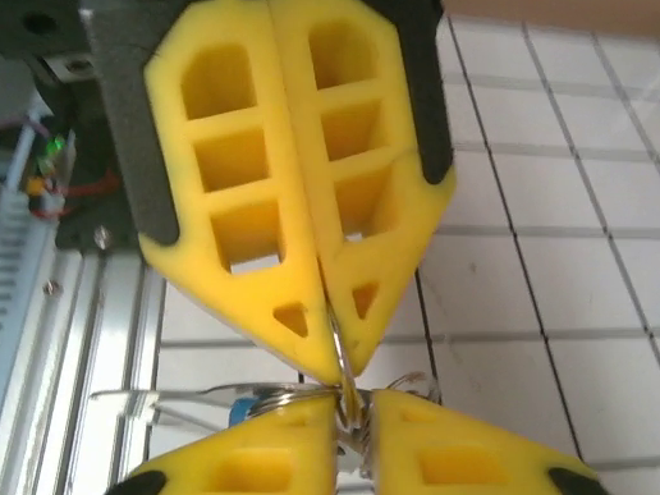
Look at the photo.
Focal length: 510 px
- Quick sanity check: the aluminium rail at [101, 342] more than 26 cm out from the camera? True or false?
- true
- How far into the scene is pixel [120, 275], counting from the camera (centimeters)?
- 38 cm
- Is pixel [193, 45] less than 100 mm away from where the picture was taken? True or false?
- true
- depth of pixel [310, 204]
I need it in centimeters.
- 8 cm
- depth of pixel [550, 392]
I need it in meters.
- 0.38 m
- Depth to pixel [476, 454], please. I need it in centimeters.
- 7 cm
